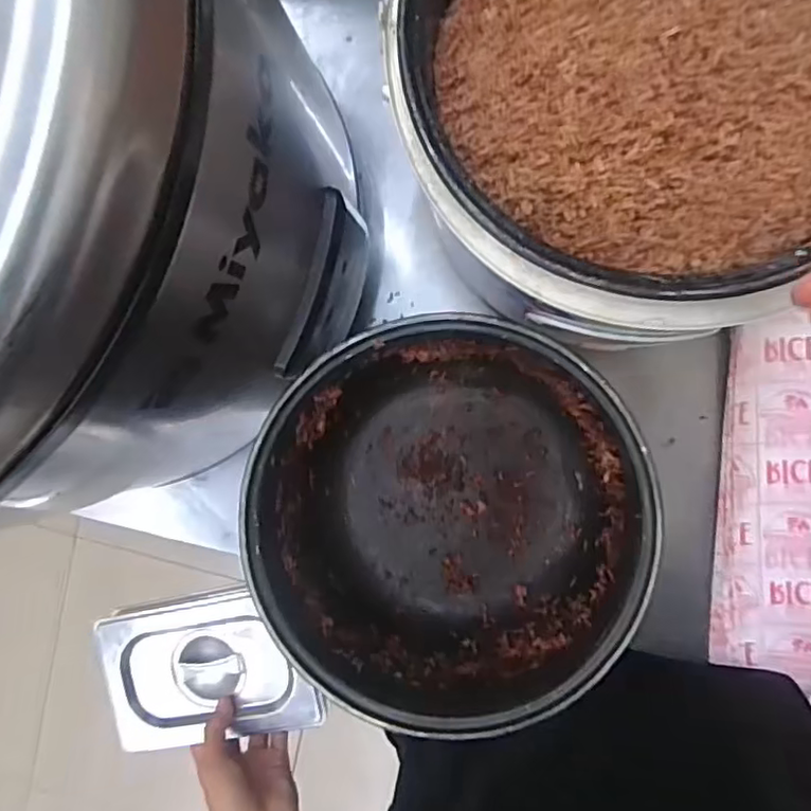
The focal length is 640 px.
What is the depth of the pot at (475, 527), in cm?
42.8
